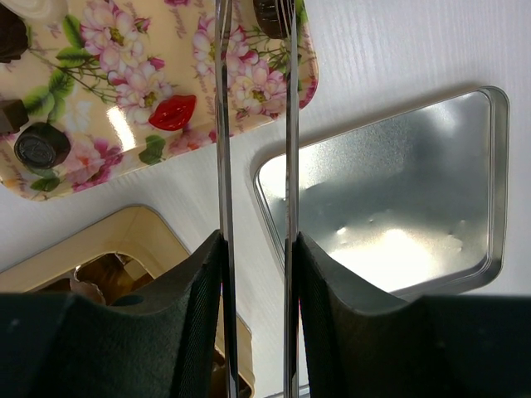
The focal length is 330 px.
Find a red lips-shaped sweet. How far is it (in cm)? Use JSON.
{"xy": [172, 112], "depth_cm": 20.3}
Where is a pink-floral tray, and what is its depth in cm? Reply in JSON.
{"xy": [99, 50], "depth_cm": 18.9}
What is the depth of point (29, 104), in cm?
19.9
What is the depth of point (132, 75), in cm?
19.7
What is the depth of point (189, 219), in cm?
24.9
